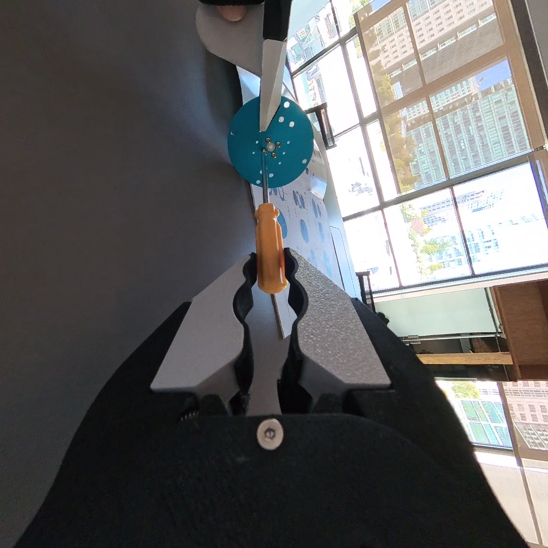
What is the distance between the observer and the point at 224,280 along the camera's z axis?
0.351 feet

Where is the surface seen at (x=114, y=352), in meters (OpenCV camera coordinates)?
(-0.074, 0.036, 0.106)

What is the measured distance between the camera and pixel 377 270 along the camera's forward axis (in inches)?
133.68

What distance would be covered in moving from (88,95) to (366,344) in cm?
17.9

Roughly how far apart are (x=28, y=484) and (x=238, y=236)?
0.174m

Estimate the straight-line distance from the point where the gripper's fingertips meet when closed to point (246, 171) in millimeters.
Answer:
120

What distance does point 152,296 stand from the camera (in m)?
0.128

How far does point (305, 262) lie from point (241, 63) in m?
0.150

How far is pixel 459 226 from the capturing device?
2.872m

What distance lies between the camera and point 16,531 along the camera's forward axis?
2.88 inches

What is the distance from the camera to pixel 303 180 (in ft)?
1.290

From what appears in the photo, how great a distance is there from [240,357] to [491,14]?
4466 millimetres

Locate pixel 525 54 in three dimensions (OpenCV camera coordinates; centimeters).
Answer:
(250.6, -219.0, 229.3)

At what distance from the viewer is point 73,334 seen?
9.5cm

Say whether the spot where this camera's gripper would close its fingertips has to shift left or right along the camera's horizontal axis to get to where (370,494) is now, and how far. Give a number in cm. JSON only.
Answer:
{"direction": "right", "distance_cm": 1.9}

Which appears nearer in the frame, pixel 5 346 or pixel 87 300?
pixel 5 346

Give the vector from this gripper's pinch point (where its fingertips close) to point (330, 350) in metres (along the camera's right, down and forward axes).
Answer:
(0.020, 0.038, -0.080)

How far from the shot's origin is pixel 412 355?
0.072m

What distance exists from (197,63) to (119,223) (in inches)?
7.34

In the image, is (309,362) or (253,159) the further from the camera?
(253,159)

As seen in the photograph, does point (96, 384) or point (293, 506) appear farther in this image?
point (96, 384)

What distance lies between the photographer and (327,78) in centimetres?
347.5

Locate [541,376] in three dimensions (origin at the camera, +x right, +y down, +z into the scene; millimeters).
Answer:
(2572, 982, 2207)

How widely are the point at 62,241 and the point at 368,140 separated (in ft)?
12.975

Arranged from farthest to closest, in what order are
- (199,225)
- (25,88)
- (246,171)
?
(246,171) → (199,225) → (25,88)

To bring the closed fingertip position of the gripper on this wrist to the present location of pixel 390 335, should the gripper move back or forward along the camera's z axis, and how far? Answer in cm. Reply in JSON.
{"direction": "back", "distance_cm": 7.4}

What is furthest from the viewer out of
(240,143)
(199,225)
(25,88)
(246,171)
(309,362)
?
(246,171)
